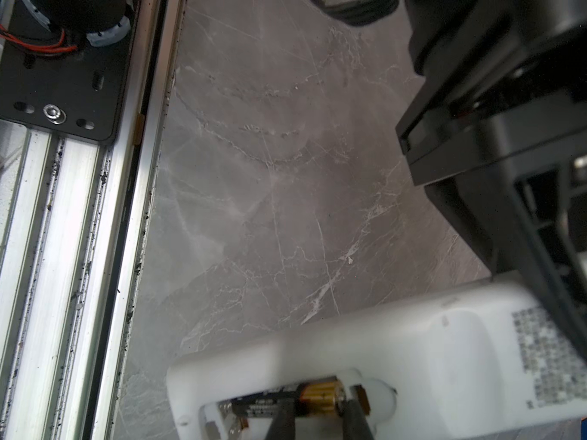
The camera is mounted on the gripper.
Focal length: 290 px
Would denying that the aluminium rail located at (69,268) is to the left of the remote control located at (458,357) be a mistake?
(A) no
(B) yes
(B) yes

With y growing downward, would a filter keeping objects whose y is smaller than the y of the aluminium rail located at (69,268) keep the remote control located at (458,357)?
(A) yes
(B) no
(B) no

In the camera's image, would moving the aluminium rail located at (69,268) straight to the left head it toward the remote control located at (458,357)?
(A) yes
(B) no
(B) no

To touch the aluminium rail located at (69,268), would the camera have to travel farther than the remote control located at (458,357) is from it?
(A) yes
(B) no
(A) yes

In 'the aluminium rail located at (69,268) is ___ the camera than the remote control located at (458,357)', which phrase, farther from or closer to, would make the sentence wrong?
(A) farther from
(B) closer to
(B) closer to

